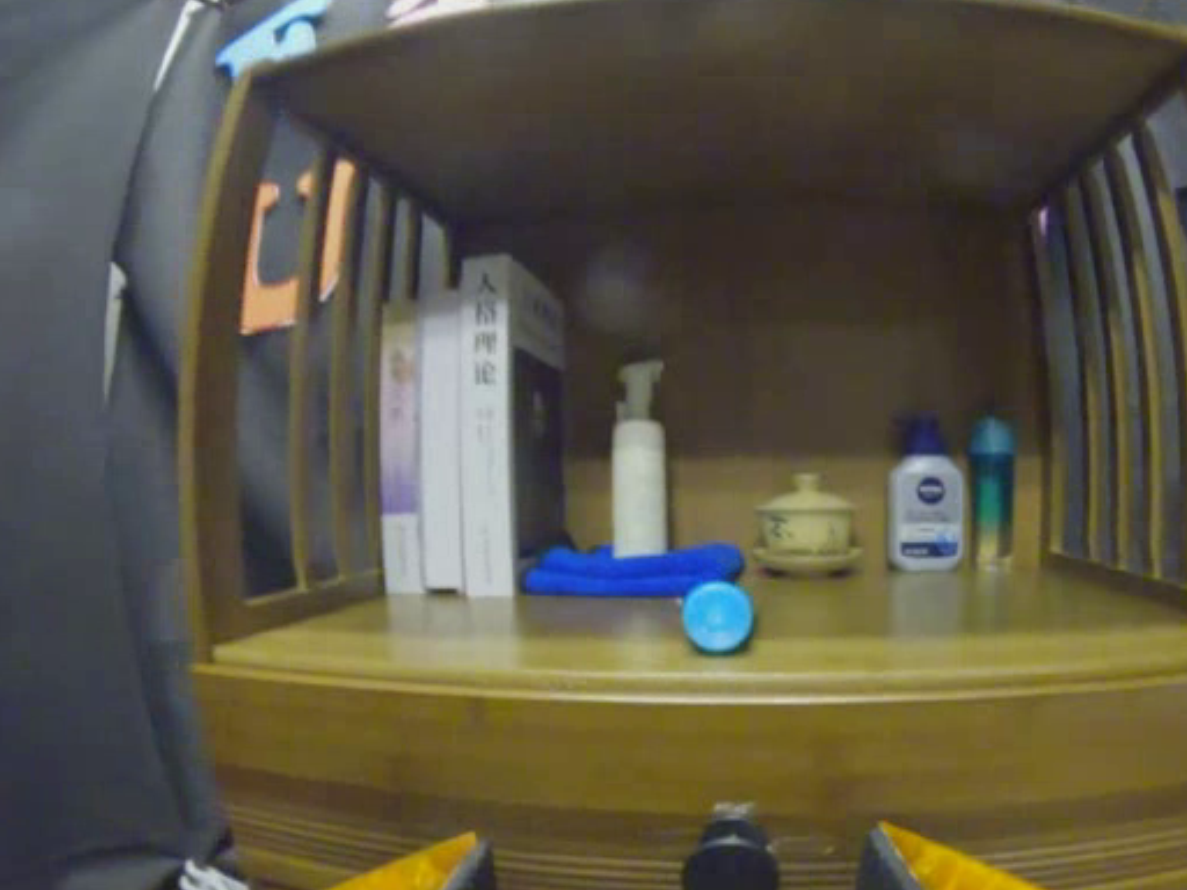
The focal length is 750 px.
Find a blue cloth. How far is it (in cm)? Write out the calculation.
Location: (573, 571)
Edges: (529, 573), (740, 570)
Span in pixels = √((740 − 529)² + (573 − 570)²) = 211 px
Physical span ≈ 14.7 cm
Distance from the camera = focal length × physical span / span in pixels = 750 × 14.7 / 211 = 52.3 cm
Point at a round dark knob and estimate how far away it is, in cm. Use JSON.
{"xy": [726, 872], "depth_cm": 26.5}
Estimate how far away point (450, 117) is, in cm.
39.2
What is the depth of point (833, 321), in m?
0.61
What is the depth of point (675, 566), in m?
0.51
